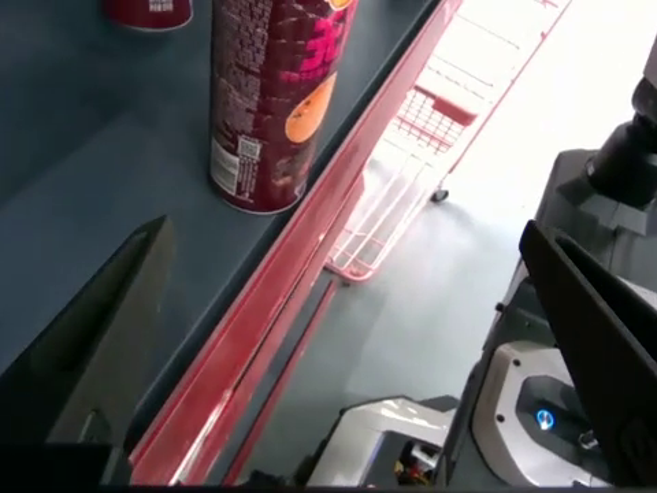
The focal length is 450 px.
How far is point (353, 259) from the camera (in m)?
1.374
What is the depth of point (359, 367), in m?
1.245
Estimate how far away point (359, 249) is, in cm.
140.6
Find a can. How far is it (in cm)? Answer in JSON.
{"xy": [279, 39], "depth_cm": 20.3}
